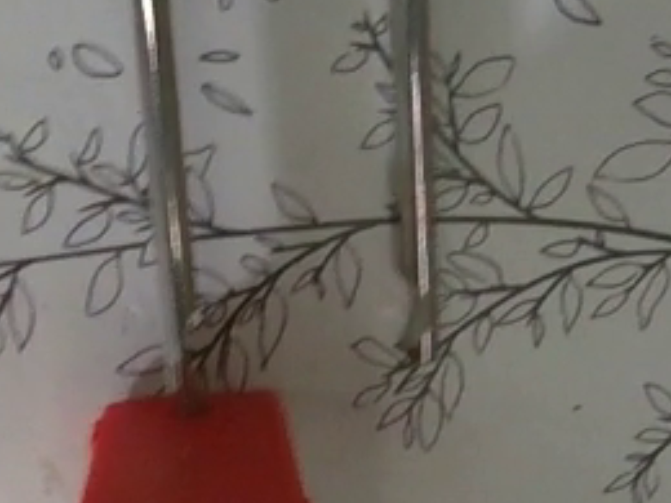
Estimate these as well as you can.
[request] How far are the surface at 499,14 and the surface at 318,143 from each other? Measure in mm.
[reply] About 23 mm.
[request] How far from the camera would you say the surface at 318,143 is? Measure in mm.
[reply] Estimated at 109 mm.
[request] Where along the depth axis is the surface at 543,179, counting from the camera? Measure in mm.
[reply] 114 mm, roughly.
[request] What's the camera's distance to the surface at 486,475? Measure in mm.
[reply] Approximately 120 mm.
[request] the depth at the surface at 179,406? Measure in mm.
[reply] 108 mm from the camera.
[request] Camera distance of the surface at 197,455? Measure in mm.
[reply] Somewhere near 96 mm.
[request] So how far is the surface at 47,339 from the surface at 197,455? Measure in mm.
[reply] Close to 24 mm.
